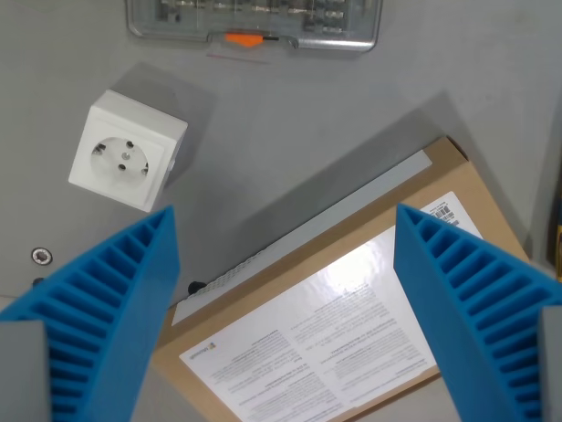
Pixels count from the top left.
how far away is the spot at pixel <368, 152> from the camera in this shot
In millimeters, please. Around 438 mm.
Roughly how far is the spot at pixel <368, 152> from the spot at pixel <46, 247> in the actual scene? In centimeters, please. Roughly 28.0 cm.
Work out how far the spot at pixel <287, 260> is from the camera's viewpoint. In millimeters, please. I'd estimate 427 mm.
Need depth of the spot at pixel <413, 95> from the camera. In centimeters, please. Approximately 41.9 cm.
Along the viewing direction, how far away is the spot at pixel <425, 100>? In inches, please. Roughly 16.5 in from the viewpoint.
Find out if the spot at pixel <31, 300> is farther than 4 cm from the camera Yes.
